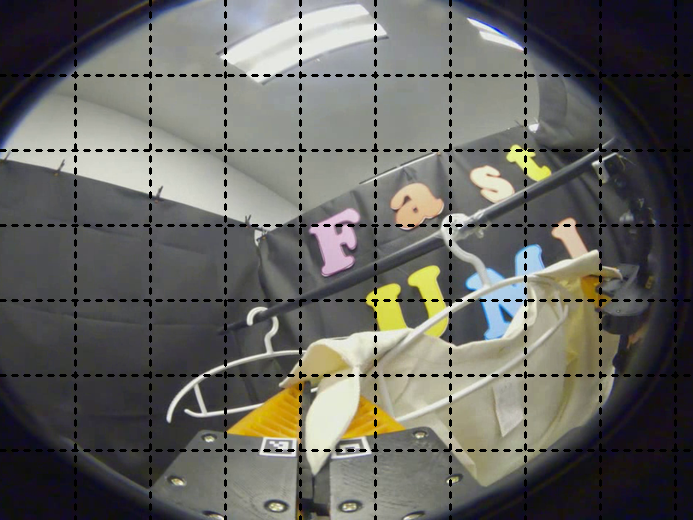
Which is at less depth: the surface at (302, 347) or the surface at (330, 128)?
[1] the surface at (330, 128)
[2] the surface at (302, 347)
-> [2]
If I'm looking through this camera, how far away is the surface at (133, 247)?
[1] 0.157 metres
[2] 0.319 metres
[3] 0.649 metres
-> [3]
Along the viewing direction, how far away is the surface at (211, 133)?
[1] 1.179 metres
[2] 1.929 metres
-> [2]
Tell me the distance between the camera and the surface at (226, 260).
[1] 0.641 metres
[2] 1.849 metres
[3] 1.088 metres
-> [3]
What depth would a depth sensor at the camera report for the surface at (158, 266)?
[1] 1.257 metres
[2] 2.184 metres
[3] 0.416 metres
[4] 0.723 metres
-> [4]
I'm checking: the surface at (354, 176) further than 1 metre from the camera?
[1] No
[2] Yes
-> [2]
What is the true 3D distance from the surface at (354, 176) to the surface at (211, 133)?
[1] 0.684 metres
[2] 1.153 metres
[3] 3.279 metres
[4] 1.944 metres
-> [4]
